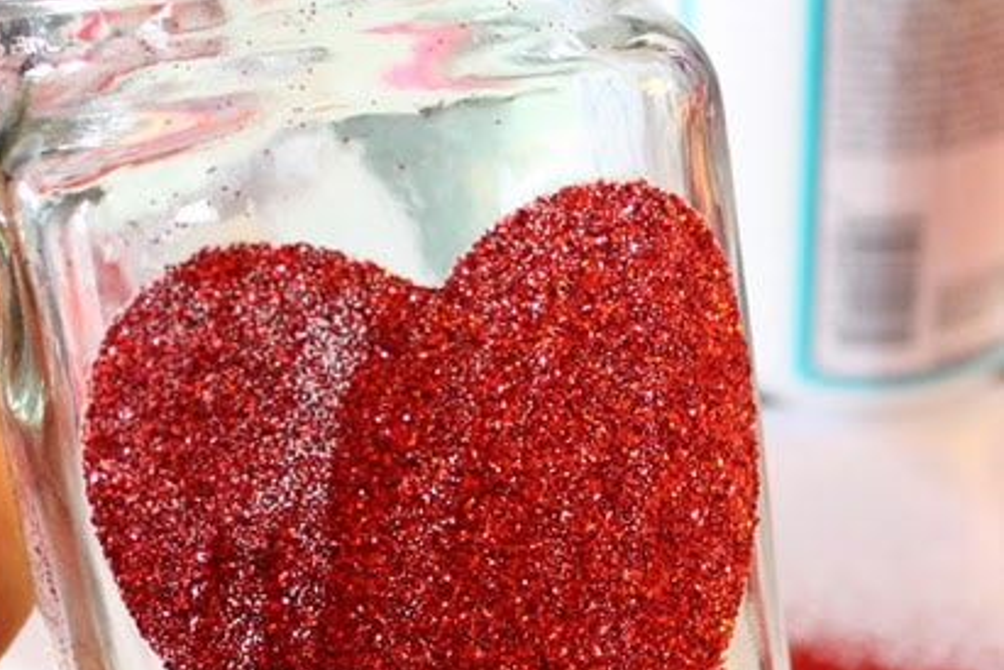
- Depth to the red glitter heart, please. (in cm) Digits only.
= 22.9
